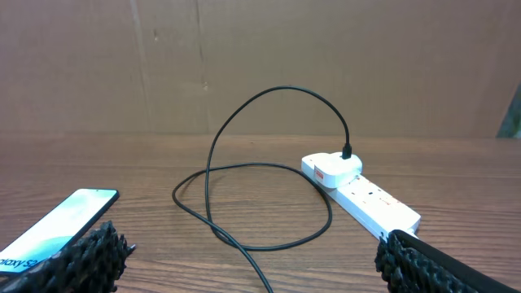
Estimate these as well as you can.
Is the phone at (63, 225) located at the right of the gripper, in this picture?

no

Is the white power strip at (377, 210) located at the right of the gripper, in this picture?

yes

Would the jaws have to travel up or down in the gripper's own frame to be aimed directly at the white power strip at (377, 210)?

down

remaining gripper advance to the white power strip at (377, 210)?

roughly 0.204 metres

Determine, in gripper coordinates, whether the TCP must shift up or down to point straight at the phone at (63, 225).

down

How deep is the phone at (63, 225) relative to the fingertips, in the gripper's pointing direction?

roughly 0.205 metres

